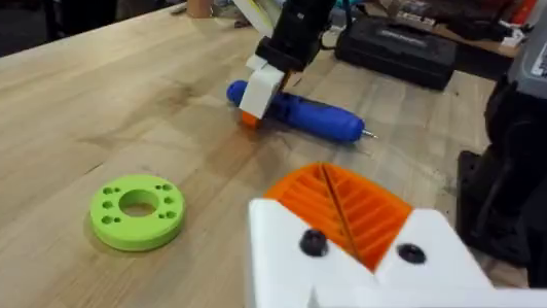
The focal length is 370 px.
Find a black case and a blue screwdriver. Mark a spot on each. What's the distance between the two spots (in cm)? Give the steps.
Black case: at (386, 46), depth ≈ 72.9 cm
Blue screwdriver: at (315, 117), depth ≈ 49.9 cm
Offset in the image plane ≈ 24.7 cm
Depth offset = 72.9 - 49.9 = 23.0 cm
Total distance = sqrt(offset in the image plane^2 + depth offset^2) = sqrt(24.7^2 + 23.0^2) = 33.8 cm
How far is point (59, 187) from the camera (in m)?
0.383
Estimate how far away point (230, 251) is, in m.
0.347
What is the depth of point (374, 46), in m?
0.732
